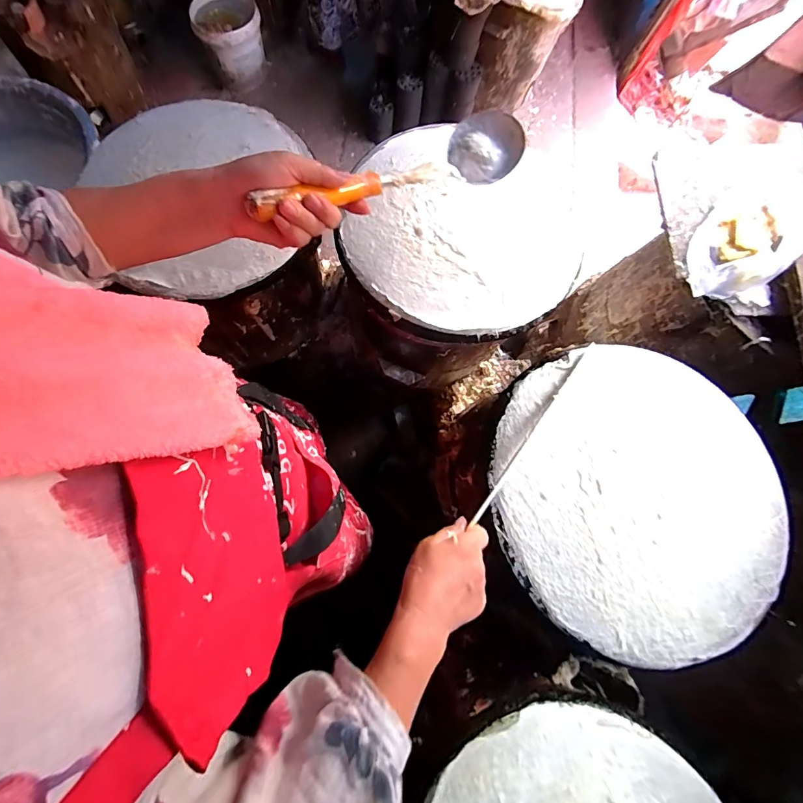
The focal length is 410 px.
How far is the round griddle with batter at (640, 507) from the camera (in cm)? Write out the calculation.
Endpoints: (638, 347), (638, 669)
Actual span ≈ 39.7 cm
Span in the image = 669 − 347 = 322 px
Depth = focal length × actual span ÷ span in the image = 410 × 39.7 ÷ 322 = 50.5 cm
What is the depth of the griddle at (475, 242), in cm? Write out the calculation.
Endpoints: (338, 228), (581, 228)
Actual span ≈ 36.9 cm
Span in the image = 581 − 338 = 243 px
Depth = focal length × actual span ÷ span in the image = 410 × 36.9 ÷ 243 = 62.3 cm
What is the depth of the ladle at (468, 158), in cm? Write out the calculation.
Endpoints: (259, 222), (524, 129)
Actual span ≈ 29.8 cm
Span in the image = √((524 − 259)² + (222 − 129)²) = 281 px
Depth = focal length × actual span ÷ span in the image = 410 × 29.8 ÷ 281 = 43.5 cm
